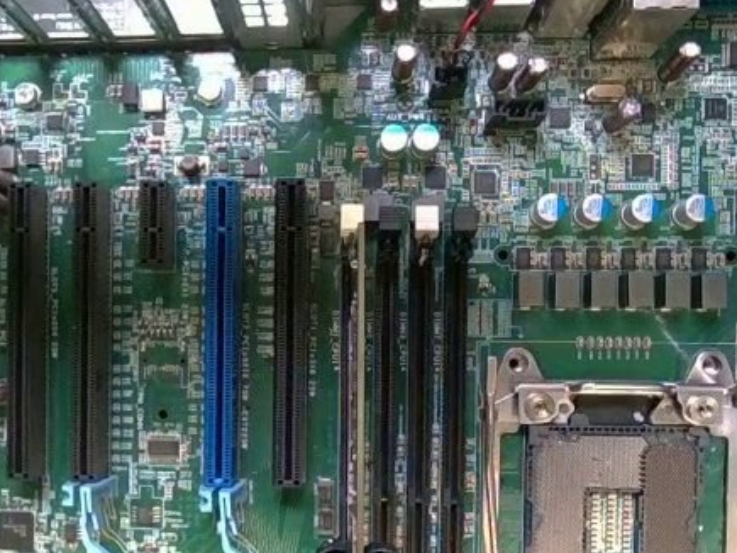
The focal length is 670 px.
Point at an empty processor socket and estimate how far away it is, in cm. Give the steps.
Location: (614, 516)
Edge pixels: (525, 522), (692, 525)
Span in the image = √((692 - 525)² + (525 - 522)²) = 167 px
Physical span ≈ 4.9 cm
Distance = focal length · physical span / span in the image = 670 · 4.9 / 167 = 19.7 cm
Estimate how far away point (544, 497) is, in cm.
19.7
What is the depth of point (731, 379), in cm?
19.4
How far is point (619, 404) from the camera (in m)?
0.196
